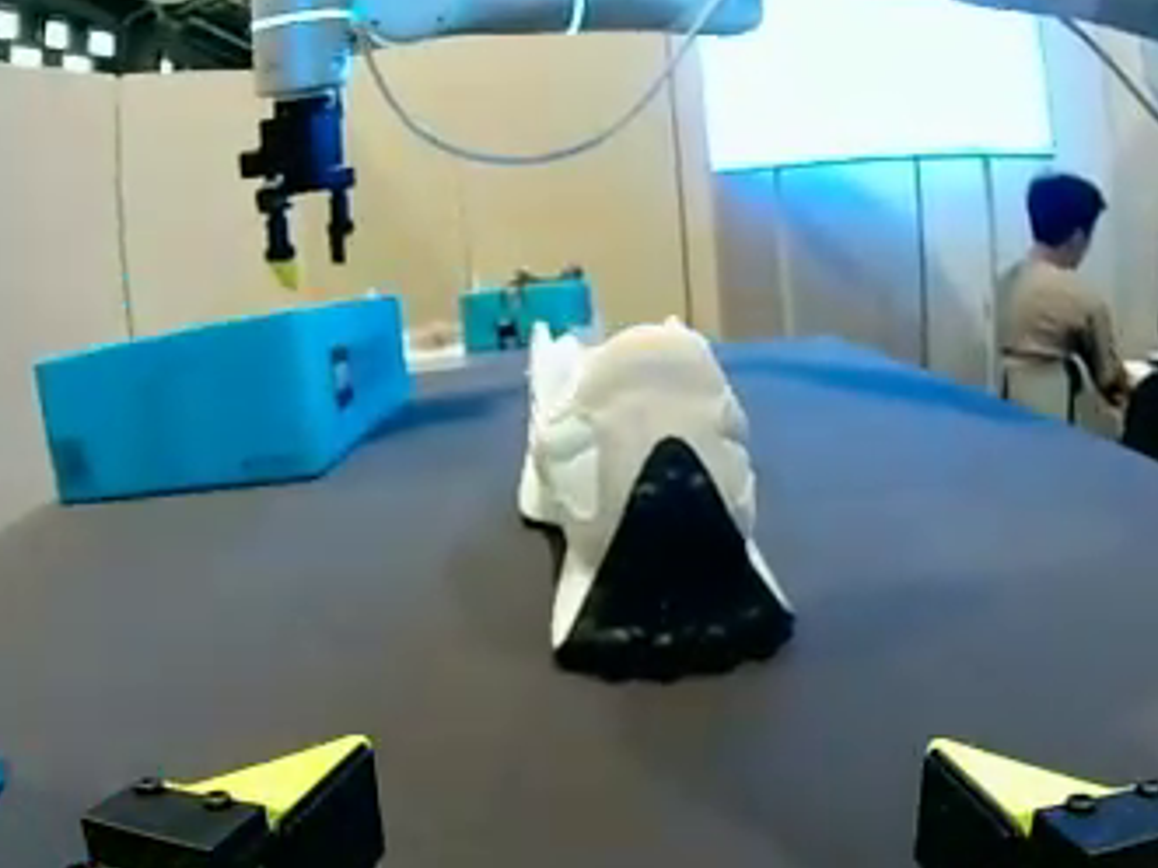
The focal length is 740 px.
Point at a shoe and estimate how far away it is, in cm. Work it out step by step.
Location: (634, 470)
Edges: (605, 343), (681, 674)
Size in the image = √((681 - 605)² + (674 - 343)²) = 340 px
Actual size ≈ 12.1 cm
Distance = focal length × actual size / size in the image = 740 × 12.1 / 340 = 26.3 cm
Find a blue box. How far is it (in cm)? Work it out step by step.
Location: (502, 316)
Edges: (464, 323), (592, 305)
Size in the image = √((592 - 464)² + (323 - 305)²) = 129 px
Actual size ≈ 34.7 cm
Distance = focal length × actual size / size in the image = 740 × 34.7 / 129 = 199.1 cm
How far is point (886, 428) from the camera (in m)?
0.604
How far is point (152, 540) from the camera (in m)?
0.439
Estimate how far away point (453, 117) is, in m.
2.470
